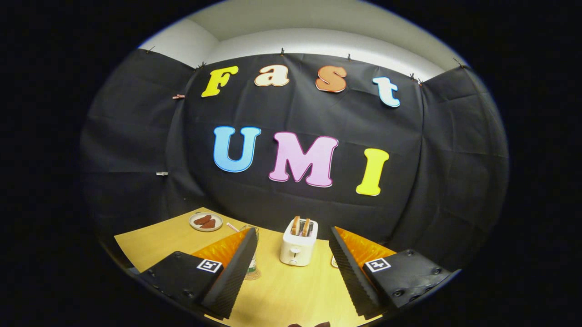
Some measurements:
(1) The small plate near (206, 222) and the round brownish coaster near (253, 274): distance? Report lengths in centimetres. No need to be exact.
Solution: 47 cm
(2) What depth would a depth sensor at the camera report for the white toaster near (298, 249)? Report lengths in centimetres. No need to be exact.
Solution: 44 cm
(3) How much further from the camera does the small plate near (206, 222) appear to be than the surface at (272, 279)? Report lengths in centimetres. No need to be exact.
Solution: 30 cm
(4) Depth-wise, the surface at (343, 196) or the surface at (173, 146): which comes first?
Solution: the surface at (343, 196)
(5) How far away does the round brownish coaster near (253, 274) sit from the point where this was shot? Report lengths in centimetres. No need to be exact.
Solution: 35 cm
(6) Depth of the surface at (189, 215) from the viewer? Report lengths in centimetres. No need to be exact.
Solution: 72 cm
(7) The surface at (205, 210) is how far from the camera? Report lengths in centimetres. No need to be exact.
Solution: 84 cm
